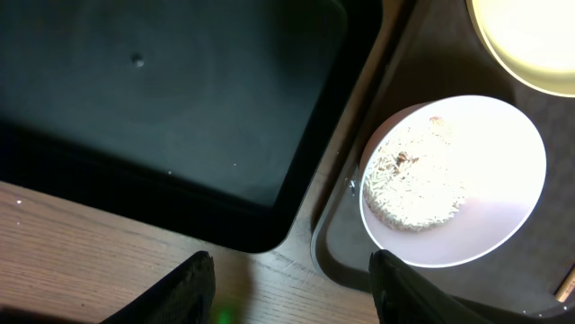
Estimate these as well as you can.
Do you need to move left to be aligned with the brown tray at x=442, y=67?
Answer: No.
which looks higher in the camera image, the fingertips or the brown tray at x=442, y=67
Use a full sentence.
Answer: In the camera image, the brown tray at x=442, y=67 appears higher than the fingertips.
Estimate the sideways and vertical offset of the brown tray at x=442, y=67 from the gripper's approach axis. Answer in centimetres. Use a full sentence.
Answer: Aligning the claw with the brown tray at x=442, y=67 in the gripper's frame takes 10.9 cm to the right and 4.3 cm up.
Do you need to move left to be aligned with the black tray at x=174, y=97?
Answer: Yes.
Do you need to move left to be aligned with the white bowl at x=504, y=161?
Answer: No.
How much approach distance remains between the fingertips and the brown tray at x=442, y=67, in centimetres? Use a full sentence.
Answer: The remaining forward travel before the fingers are even with the brown tray at x=442, y=67 is 14.4 cm.
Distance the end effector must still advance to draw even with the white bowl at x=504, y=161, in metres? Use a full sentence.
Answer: The remaining forward travel before the fingers are even with the white bowl at x=504, y=161 is 0.116 m.
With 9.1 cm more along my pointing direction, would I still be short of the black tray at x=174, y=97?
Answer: Yes.
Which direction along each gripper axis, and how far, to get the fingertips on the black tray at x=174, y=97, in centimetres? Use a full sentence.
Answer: The hand-frame displacement from the fingertips to the black tray at x=174, y=97 is 8.1 cm to the left, 2.3 cm up and 13.5 cm forward.
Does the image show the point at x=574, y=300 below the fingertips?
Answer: Yes.
